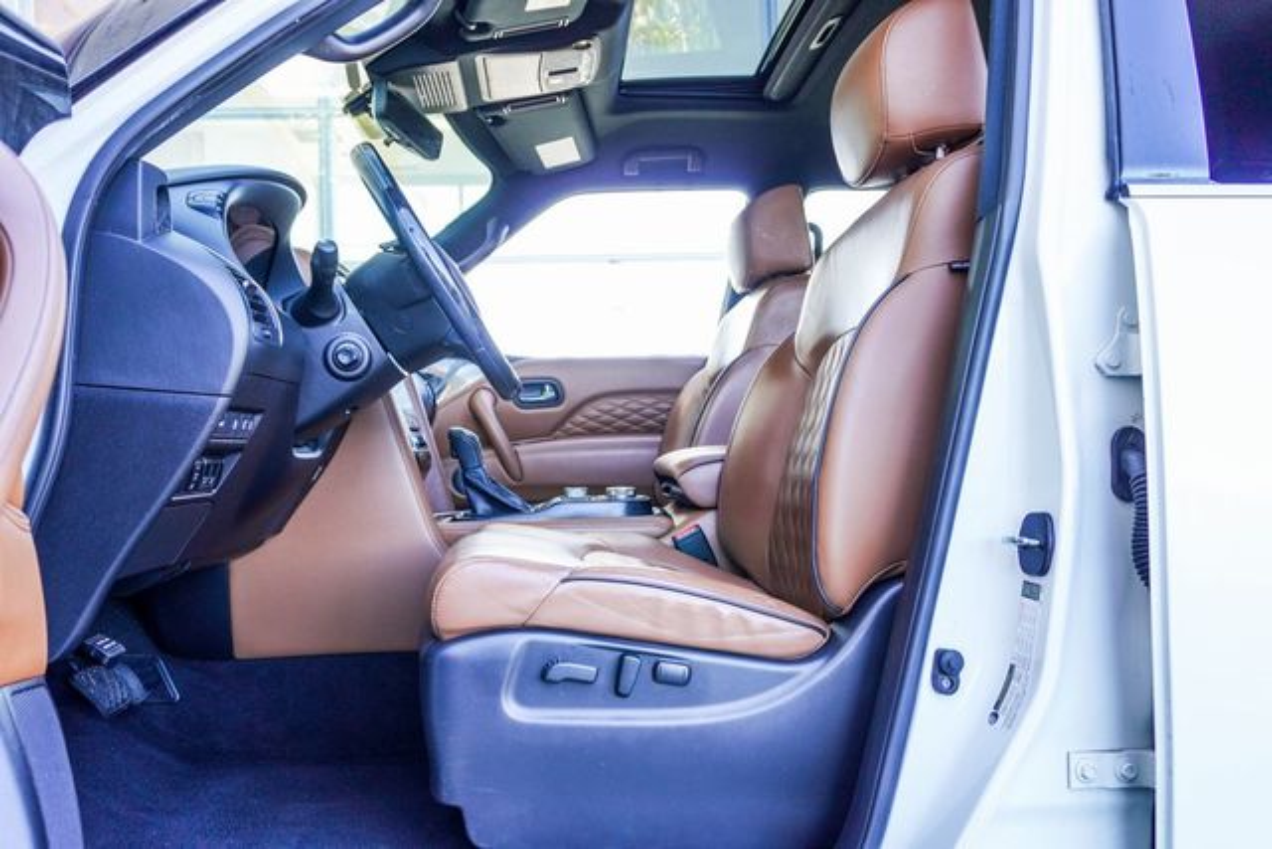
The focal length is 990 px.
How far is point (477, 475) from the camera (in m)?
1.635
